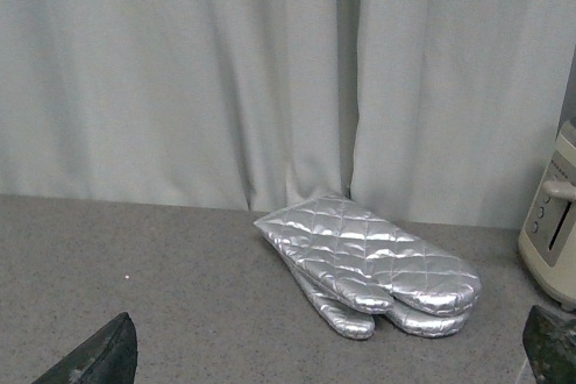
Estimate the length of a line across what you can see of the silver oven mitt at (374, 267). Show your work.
True size ≈ 26.9 cm
Opposite edges: (272, 213), (461, 313)
Size in the image = sqrt((461 - 272)^2 + (313 - 213)^2) = 214 px
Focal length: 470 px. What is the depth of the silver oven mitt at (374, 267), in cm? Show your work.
Depth = focal length * true size / size in the image = 470 * 26.9 / 214 = 59.1 cm
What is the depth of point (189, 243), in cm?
63.6
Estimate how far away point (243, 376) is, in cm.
44.6
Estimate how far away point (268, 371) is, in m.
0.451
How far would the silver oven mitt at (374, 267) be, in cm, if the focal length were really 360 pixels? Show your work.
Depth = focal length * true size / size in the image = 360 * 26.9 / 214 = 45.3 cm
